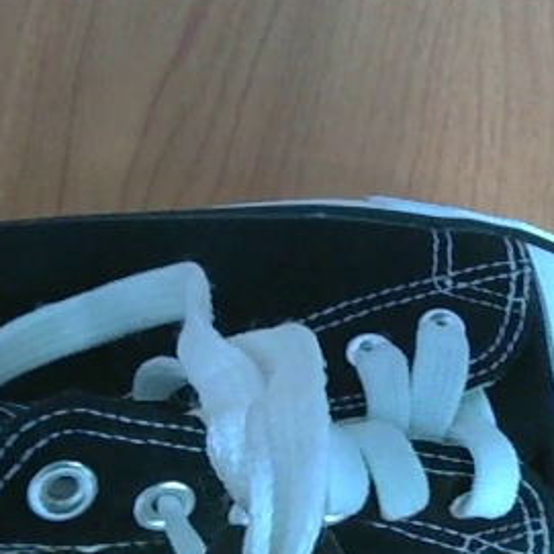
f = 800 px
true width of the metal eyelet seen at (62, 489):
1.0 centimeters
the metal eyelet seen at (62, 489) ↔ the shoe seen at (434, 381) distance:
7.2 centimeters
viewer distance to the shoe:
15.4 centimeters
